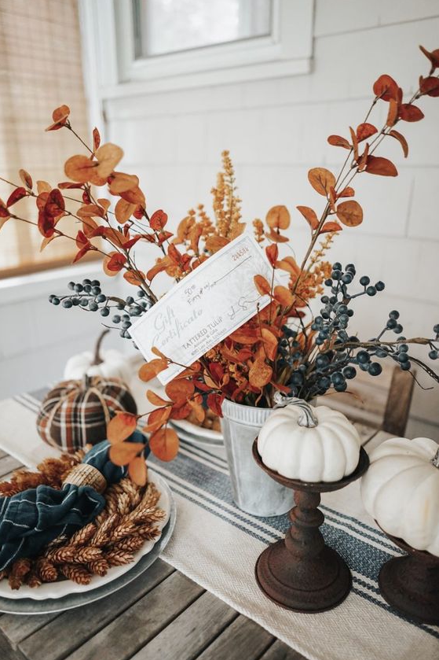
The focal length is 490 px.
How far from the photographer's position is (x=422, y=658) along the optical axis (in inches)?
22.0

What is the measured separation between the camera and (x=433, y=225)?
127 centimetres

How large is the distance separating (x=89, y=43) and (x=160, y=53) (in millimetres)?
341

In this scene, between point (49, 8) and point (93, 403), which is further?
point (49, 8)

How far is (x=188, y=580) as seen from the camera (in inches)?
26.1

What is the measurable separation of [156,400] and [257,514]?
320 millimetres

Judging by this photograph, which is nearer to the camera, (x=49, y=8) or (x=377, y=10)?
(x=377, y=10)

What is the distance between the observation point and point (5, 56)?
174 cm

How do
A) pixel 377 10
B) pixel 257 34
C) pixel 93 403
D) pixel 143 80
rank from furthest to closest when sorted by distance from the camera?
pixel 143 80 > pixel 257 34 > pixel 377 10 > pixel 93 403

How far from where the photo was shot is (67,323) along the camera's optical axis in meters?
2.08

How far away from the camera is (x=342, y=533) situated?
0.76 meters

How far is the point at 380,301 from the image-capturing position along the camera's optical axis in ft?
4.66

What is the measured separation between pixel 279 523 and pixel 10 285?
4.83 feet

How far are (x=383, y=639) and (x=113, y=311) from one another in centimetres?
173

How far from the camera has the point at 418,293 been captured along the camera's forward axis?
4.37ft

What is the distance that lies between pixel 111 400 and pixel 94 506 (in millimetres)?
270

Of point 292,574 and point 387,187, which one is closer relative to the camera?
point 292,574

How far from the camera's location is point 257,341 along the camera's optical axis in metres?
0.62

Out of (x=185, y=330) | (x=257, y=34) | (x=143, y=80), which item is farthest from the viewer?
(x=143, y=80)

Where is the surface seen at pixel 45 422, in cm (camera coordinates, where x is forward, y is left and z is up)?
(94, 33, -18)

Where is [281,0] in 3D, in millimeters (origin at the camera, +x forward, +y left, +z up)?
(1364, -172, 911)

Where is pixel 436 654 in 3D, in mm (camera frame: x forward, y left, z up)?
(563, -247, -369)

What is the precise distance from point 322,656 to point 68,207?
1.83 meters
